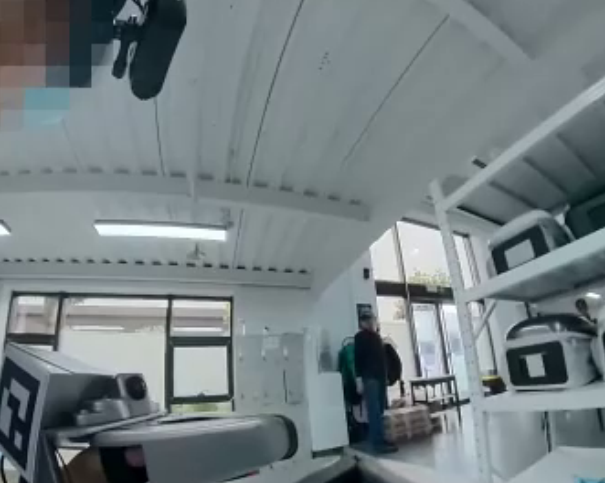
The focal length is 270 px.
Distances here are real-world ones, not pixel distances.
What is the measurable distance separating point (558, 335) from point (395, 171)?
6.511 feet

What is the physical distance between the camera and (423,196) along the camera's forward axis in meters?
2.180

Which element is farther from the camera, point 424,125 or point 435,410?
point 435,410

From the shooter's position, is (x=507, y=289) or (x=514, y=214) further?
(x=514, y=214)

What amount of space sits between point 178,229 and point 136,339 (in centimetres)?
211.6

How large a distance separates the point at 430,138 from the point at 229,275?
117.03 inches

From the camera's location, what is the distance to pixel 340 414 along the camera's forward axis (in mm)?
2940

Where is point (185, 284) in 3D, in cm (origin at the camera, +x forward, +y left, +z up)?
(383.4, 164.7, -54.3)

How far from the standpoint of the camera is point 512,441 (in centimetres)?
165.2

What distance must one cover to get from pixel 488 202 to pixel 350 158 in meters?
1.342

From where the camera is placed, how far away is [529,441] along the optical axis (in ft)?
5.021

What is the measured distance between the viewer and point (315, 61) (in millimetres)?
1577

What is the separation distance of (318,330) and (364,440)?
5.336 ft

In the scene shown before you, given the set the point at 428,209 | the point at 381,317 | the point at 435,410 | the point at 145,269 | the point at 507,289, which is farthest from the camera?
the point at 428,209

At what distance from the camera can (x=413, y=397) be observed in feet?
10.131

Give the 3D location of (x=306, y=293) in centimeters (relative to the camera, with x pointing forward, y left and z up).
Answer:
(399.0, -4.1, -74.6)

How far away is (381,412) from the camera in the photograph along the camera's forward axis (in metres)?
2.419

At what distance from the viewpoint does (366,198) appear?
269.6 centimetres

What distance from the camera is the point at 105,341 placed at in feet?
10.836

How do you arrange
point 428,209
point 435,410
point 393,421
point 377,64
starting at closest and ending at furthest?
1. point 377,64
2. point 393,421
3. point 435,410
4. point 428,209

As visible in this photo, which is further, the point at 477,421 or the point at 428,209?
the point at 428,209

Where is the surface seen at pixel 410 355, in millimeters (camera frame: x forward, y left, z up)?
(3975, -1735, -1824)

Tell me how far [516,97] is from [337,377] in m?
3.322
